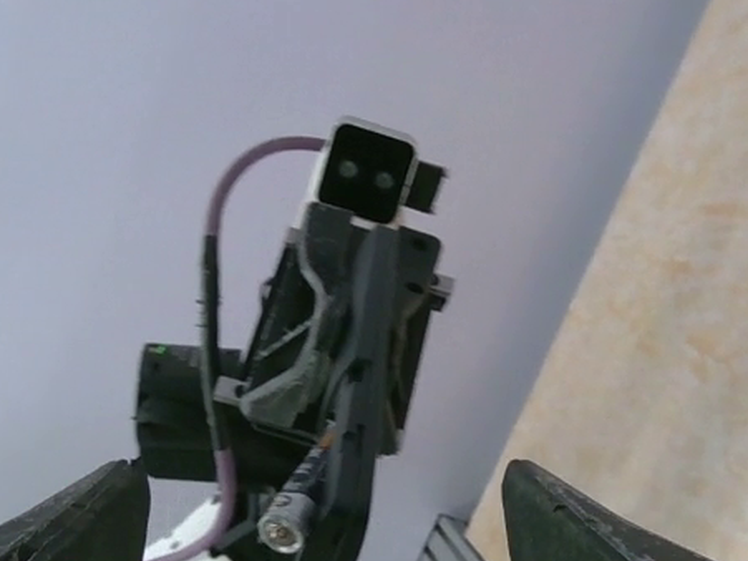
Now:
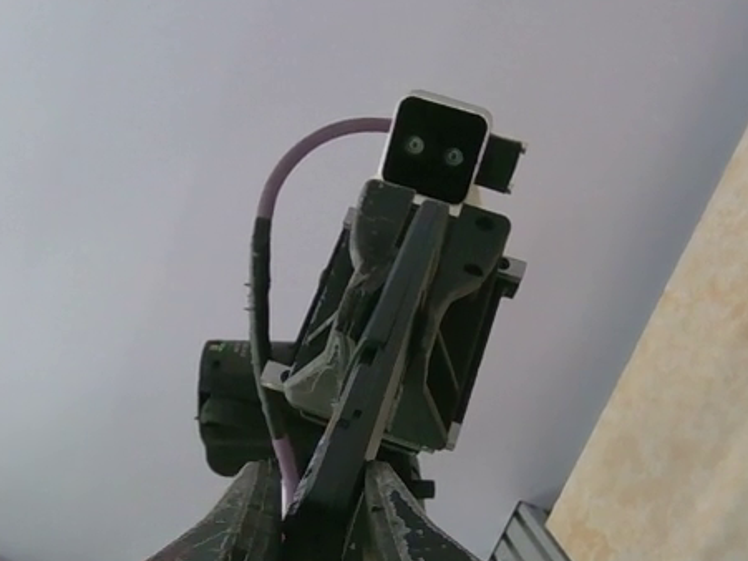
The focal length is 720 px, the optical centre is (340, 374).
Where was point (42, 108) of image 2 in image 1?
out of view
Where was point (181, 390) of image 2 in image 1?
[103, 411]
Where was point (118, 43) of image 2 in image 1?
[40, 64]
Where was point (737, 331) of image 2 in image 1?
[633, 344]
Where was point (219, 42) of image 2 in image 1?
[143, 66]
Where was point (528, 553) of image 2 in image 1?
out of view
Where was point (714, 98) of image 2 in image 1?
[607, 134]
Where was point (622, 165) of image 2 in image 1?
[527, 193]
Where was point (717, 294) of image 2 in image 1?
[615, 311]
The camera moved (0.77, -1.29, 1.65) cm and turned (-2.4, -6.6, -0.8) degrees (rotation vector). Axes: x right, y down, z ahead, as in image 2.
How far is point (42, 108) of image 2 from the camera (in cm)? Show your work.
In image 1: out of view, so can't triangulate
Estimated depth ≈ 65.5 cm
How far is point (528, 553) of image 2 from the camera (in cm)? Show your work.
In image 1: out of view, so can't triangulate
Estimated depth ≈ 75.5 cm
